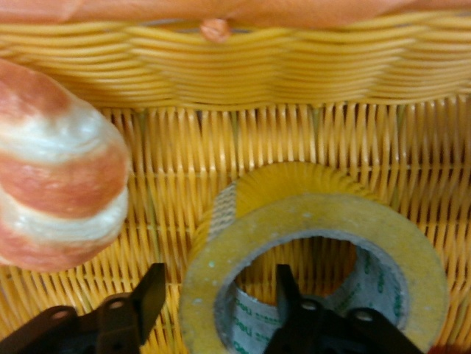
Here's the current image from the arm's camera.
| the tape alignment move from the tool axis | 3 centimeters to the right and 6 centimeters up |
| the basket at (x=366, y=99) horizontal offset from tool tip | 7 centimeters to the right |
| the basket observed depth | 14 centimeters |
